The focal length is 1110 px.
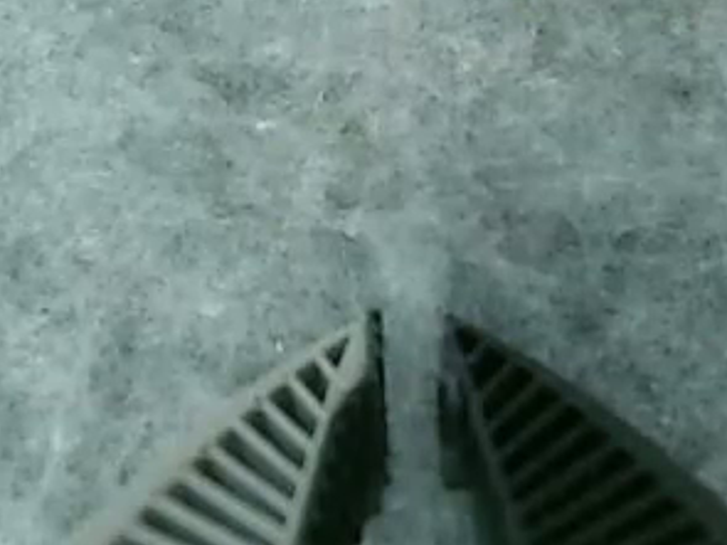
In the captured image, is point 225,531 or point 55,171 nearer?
point 225,531

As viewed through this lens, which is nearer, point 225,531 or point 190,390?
point 225,531

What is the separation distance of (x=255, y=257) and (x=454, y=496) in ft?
0.142

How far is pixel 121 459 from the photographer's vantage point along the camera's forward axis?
0.158m

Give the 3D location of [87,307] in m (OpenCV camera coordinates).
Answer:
(-0.038, 0.005, 0.162)

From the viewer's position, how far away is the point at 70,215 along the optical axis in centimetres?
16.5

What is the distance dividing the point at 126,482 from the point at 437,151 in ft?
0.202

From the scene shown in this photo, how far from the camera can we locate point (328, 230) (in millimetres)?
159

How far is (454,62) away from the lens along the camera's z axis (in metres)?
0.160

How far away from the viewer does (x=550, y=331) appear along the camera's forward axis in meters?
0.152

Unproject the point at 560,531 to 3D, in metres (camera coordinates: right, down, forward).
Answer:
(0.017, 0.023, 0.098)

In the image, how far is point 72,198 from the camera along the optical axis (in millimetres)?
165

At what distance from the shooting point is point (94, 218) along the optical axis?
0.164m

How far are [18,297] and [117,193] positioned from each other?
0.064 feet

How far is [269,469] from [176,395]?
0.167 ft

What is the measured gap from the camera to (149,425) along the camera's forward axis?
0.158m

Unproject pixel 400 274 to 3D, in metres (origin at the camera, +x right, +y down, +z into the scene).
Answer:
(0.005, 0.000, 0.156)

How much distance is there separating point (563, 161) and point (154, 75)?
6.1cm

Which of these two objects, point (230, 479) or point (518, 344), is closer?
point (230, 479)

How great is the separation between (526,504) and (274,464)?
0.025 meters

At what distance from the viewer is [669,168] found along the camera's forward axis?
15.3cm
